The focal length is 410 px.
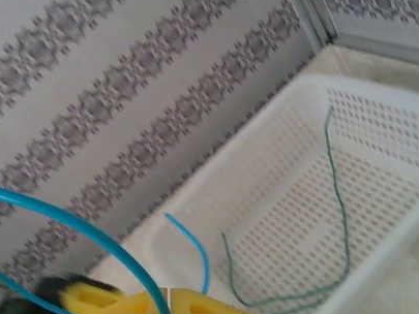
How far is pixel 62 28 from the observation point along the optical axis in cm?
60.3

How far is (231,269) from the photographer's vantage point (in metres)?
0.569

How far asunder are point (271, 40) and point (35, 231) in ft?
1.875

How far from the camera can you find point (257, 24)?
2.512ft

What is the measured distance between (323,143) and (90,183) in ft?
1.336

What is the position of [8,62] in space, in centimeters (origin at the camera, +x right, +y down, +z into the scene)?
(-30.3, -14.3, 58.5)

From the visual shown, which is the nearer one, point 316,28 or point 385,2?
point 385,2

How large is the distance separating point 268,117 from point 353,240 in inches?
7.67

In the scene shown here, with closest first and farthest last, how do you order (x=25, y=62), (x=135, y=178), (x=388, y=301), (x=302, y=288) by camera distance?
(x=388, y=301), (x=302, y=288), (x=25, y=62), (x=135, y=178)

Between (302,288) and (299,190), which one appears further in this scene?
(299,190)

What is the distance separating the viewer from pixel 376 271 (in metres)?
0.373

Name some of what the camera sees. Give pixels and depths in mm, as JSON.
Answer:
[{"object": "white basket", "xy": [396, 95], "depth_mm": 478}]

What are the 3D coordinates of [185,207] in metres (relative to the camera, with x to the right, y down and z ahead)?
(-0.034, 0.069, 0.562)

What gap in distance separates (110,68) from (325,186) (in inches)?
15.10

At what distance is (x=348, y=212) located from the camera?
534 mm

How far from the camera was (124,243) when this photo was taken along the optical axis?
0.736 metres

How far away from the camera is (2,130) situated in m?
0.619

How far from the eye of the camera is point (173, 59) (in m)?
0.713
